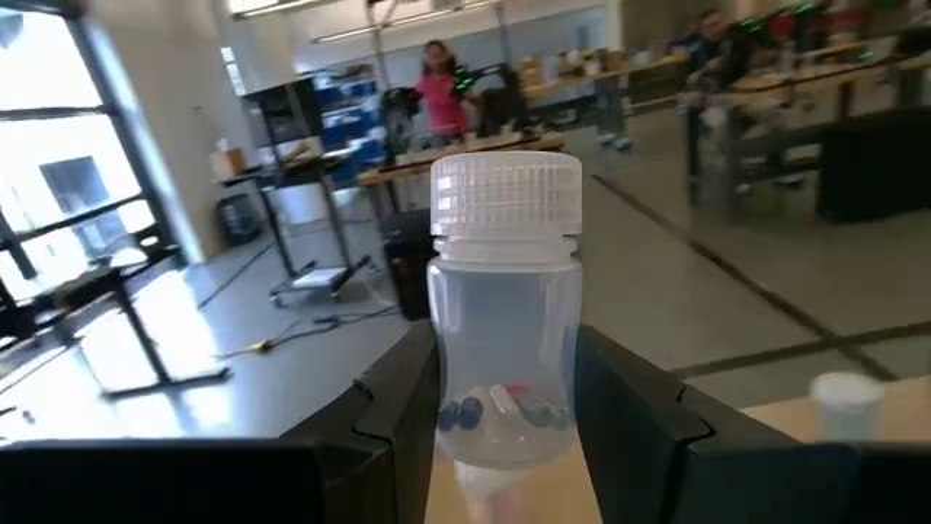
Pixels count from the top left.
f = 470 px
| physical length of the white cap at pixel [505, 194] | 3.1 cm |
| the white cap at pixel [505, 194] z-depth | 9.1 cm |
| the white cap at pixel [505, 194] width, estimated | 1.7 cm |
